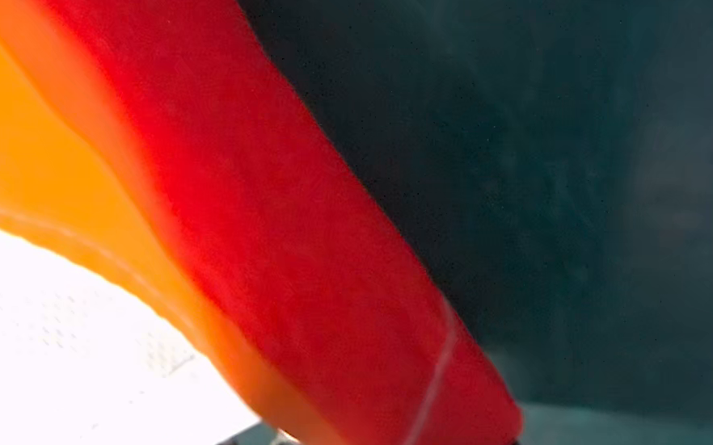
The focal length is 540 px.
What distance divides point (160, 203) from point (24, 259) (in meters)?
0.054

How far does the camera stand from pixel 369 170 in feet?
0.310

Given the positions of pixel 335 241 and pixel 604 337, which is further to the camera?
pixel 604 337

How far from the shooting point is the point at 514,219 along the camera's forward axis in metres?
0.093

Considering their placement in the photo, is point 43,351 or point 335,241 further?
point 43,351

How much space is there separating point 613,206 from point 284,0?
2.41 inches

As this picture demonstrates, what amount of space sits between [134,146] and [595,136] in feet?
0.217

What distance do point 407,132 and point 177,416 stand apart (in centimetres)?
7.4

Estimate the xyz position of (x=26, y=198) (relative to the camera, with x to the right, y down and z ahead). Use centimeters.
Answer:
(-4.8, -0.4, 7.9)

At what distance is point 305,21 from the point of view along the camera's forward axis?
84mm

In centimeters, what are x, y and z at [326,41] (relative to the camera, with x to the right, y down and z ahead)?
(-0.5, -2.8, 8.5)

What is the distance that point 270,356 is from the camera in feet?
0.239

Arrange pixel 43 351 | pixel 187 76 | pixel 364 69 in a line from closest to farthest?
pixel 187 76 → pixel 364 69 → pixel 43 351

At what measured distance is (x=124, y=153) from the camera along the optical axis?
0.063 m

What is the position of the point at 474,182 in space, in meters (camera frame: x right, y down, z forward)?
(0.020, -0.007, 0.091)

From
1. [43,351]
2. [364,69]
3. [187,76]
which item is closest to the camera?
[187,76]

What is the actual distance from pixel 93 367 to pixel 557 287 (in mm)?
91

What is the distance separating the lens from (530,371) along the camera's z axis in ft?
0.350

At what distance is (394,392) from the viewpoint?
0.263 ft

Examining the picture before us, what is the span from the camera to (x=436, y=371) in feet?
0.273

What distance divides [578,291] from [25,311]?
10.4cm

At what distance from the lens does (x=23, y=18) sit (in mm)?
56
